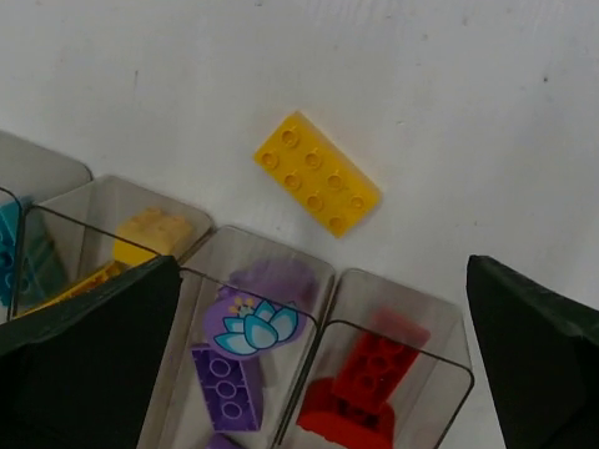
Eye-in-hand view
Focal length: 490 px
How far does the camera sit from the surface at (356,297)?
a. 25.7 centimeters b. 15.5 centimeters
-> a
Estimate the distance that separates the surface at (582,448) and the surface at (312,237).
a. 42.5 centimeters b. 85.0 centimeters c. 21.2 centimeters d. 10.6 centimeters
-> c
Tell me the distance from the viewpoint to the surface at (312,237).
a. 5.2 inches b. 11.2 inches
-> b
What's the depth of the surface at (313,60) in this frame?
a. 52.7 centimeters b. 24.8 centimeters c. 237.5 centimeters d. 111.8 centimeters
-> b
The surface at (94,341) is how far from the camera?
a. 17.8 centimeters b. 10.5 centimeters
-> b
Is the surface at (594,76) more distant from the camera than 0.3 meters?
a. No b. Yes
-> a
